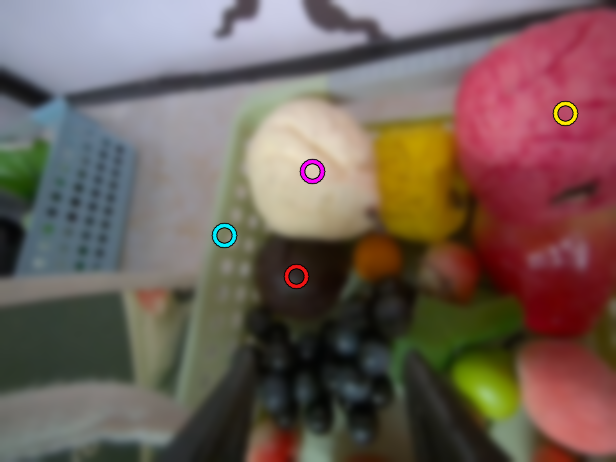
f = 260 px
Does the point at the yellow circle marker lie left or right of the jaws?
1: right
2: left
1
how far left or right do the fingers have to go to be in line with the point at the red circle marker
left by 0.7 in
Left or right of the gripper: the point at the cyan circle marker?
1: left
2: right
1
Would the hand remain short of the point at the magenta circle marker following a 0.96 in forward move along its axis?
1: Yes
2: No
1
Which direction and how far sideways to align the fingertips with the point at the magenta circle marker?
left by 0.2 in
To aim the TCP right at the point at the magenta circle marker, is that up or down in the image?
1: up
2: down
1
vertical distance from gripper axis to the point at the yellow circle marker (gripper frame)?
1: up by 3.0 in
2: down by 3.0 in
1
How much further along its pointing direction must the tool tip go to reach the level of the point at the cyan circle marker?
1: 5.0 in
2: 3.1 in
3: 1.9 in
2
